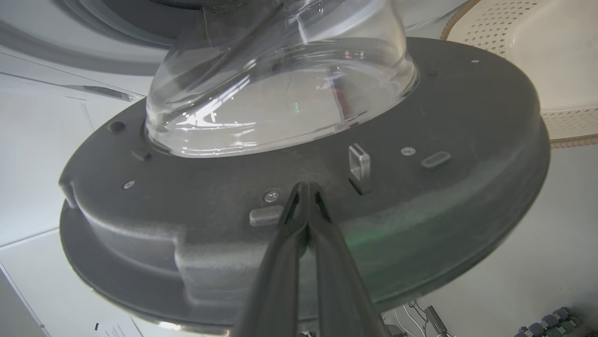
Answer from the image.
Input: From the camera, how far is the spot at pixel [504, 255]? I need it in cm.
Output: 50.9 centimetres
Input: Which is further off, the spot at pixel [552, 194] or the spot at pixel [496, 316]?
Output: the spot at pixel [496, 316]
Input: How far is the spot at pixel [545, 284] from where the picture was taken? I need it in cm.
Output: 42.2 centimetres
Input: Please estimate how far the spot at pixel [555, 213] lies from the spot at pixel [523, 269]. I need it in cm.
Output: 14.9 centimetres
